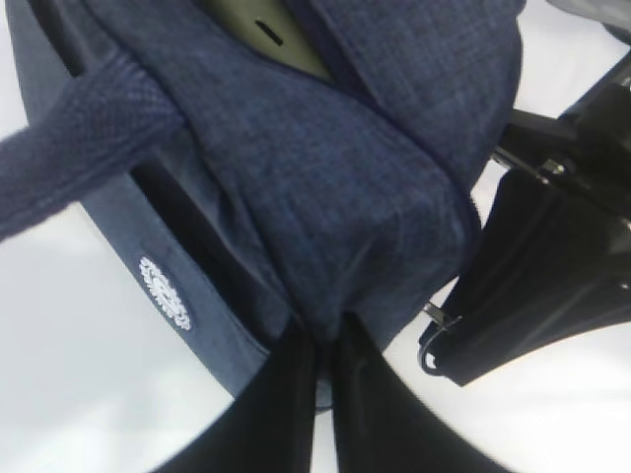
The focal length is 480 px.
**Question:** Depth of the surface at [137, 307] minus depth of the surface at [256, 421]? In centimetres, please.
**Answer:** The surface at [137, 307] is farther by 16.0 centimetres.

**Question:** depth of the surface at [81, 270]
In centimetres, please.
**Answer:** 24.0 centimetres, roughly.

**Question:** Using depth, how far is the surface at [256, 421] from the surface at [284, 420]? In centimetres, please.
**Answer:** Just about 0.4 centimetres.

**Question:** Tell me the distance from the viewpoint to the surface at [580, 27]. In centimetres, please.
**Answer:** 36.2 centimetres, roughly.

**Question:** Taking depth into account, what's the distance between the surface at [137, 307] and the surface at [580, 27]? In centimetres, please.
**Answer:** They're about 36.0 centimetres apart.

**Question:** How far is the surface at [284, 420] from where the picture was taken? In centimetres, please.
**Answer:** Maybe 7.3 centimetres.

**Question:** What distance separates the surface at [560, 33] from the camera? In centimetres, please.
**Answer:** 35.6 centimetres or so.

**Question:** how far the surface at [81, 270] from the surface at [408, 449]
In centimetres, please.
**Answer:** 21.6 centimetres or so.

